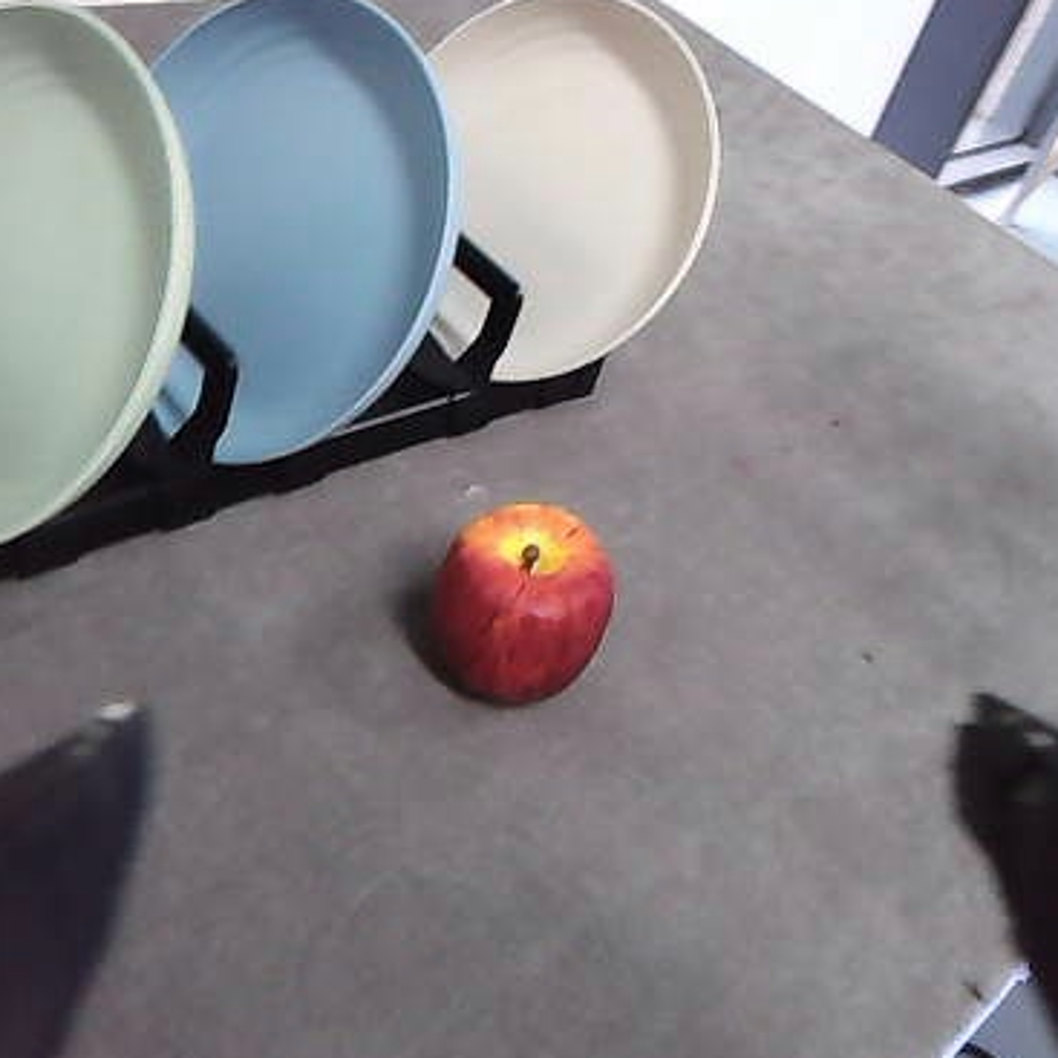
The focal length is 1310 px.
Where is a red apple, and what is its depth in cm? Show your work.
Location: (529, 578)
Endpoints: (523, 505), (523, 701)
Size in pixels = 701 - 505 = 196 px
Actual size ≈ 7.8 cm
Distance = focal length × actual size / size in pixels = 1310 × 7.8 / 196 = 52.1 cm
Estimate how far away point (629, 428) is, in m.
0.700
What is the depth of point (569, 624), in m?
0.505
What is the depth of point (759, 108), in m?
1.096
